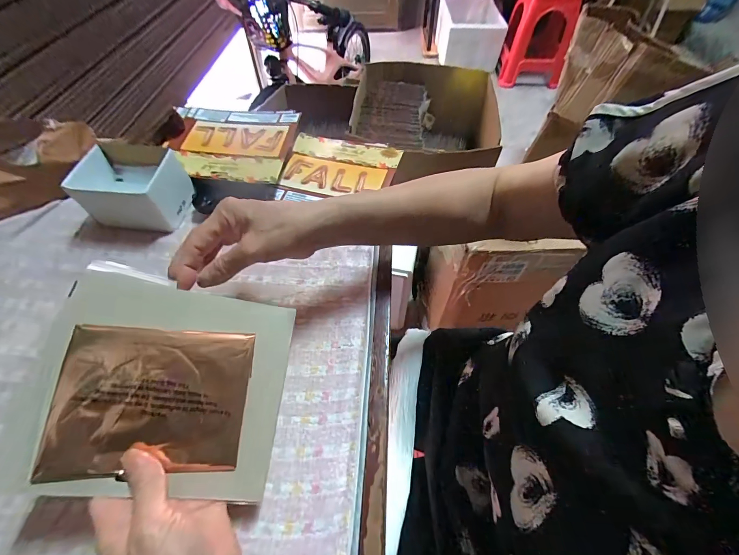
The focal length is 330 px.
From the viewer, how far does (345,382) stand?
1.173ft

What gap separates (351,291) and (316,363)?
0.10 meters

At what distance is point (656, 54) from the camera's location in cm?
104.4

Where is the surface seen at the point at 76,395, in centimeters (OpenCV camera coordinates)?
(-23.0, 9.3, 25.6)

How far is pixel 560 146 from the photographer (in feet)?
4.27

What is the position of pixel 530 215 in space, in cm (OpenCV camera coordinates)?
(17.6, -6.8, 35.9)

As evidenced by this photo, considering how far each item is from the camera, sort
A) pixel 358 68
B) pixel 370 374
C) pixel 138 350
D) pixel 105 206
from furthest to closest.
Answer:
pixel 358 68 → pixel 105 206 → pixel 370 374 → pixel 138 350

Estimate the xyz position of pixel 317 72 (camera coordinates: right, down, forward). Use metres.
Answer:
(-0.240, -0.948, 1.513)

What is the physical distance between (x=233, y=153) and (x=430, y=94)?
96.4cm

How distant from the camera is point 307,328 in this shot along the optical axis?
396 millimetres

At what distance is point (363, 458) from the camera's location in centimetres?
31.1

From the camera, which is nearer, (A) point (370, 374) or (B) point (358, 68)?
(A) point (370, 374)

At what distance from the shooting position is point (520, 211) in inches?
14.15

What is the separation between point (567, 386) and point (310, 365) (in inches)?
9.86

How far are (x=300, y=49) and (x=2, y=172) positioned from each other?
3.602 feet

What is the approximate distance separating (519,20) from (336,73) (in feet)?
4.69

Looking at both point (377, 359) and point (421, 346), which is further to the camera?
point (421, 346)

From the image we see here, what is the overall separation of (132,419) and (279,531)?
6.18 inches

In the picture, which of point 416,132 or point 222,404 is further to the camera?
point 416,132

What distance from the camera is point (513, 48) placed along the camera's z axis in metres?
2.22

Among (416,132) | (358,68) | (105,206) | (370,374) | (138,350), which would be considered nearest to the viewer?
(138,350)

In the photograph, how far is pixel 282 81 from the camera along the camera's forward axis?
4.435 ft

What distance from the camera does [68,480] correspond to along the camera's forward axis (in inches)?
9.58
